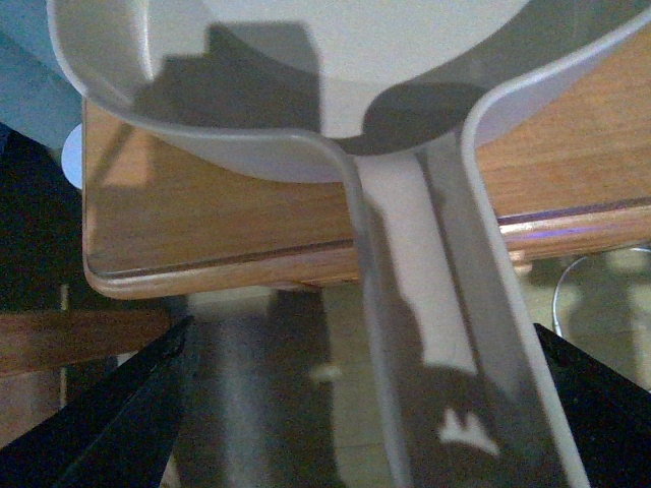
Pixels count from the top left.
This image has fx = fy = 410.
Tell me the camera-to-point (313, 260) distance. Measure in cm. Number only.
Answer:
16.9
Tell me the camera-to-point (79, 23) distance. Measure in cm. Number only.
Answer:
14.7
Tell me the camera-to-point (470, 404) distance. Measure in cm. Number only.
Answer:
8.2
